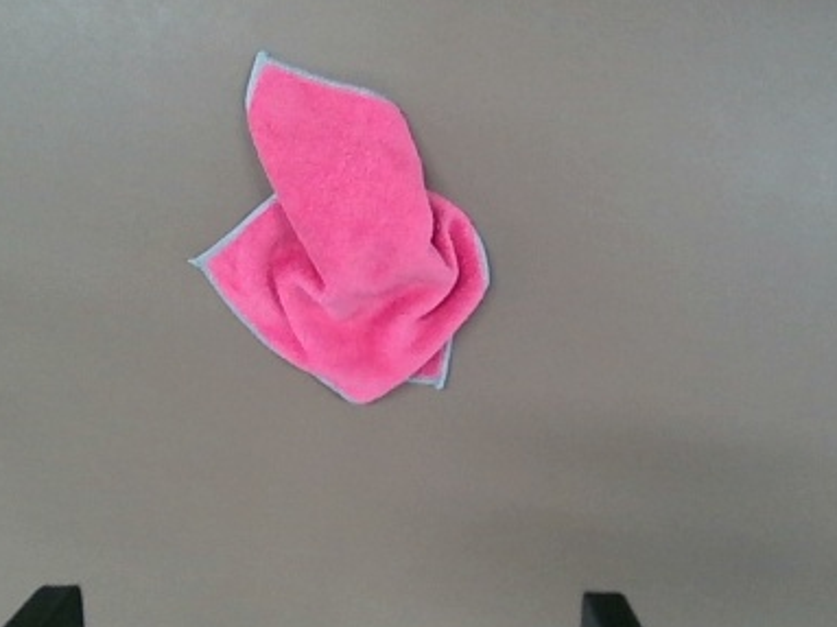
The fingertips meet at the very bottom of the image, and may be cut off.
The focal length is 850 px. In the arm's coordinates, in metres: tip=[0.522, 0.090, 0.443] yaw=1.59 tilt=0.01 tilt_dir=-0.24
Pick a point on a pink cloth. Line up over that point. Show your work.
Pink cloth: pixel (355, 269)
Spot straight below the gripper: (377, 306)
Gap right in the picture ≈ -0.013 m
Gap up in the picture ≈ 0.028 m
Picture right, in the arm's axes = (cos(yaw), sin(yaw)) = (cos(1.59), sin(1.59)) = (-0.019, 1.000)
Picture up, in the arm's axes = (-sin(yaw), cos(yaw)) = (-1.000, -0.019)
Move = gap right · picture right + gap up · picture up = -0.013 · (-0.019, 1.000) + 0.028 · (-1.000, -0.019) = (-0.028, -0.014) m
New position = tip + move = (0.522, 0.090) + (-0.028, -0.014) = (0.494, 0.076) m
Distance to move = √((-0.028)² + (-0.014)²) = 0.031 m
Lined up already (within 0.02 m)? 0.031 ≥ 0.02, so no
